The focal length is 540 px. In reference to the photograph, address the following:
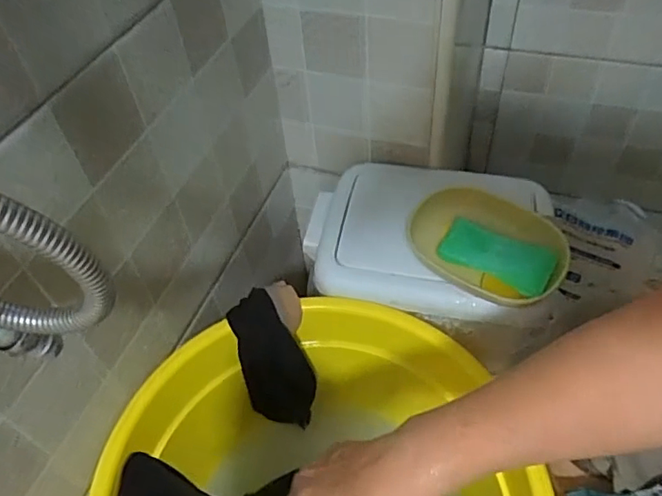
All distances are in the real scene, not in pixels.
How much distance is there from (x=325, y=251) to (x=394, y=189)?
125 millimetres

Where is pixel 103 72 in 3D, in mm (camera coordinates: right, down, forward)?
(-162, -125, 388)

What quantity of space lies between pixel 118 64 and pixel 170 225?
0.530 feet

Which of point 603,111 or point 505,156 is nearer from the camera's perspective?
point 603,111

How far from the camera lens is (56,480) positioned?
433mm

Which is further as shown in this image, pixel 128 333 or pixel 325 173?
pixel 325 173

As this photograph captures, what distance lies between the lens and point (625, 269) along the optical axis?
2.408ft

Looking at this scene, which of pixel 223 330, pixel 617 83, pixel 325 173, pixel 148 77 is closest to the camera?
pixel 148 77

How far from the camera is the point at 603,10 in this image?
2.725ft

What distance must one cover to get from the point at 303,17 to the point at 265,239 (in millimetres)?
283

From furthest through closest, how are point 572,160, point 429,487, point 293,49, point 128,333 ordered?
point 572,160 → point 293,49 → point 128,333 → point 429,487

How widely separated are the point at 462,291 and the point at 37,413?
37.7 cm

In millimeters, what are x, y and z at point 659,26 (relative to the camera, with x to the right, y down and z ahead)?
(498, -336, 825)

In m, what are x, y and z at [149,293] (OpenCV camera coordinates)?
(-0.167, 0.042, 0.501)

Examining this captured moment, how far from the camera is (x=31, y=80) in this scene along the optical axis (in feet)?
1.104

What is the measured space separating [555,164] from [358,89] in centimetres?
56.3

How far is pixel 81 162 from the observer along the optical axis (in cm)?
38.8

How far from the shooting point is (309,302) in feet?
1.831

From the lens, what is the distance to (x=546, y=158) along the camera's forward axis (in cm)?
101.5

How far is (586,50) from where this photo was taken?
883 millimetres

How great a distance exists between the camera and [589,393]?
0.310 metres

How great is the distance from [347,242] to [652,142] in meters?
0.670

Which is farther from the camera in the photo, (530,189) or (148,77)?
(530,189)
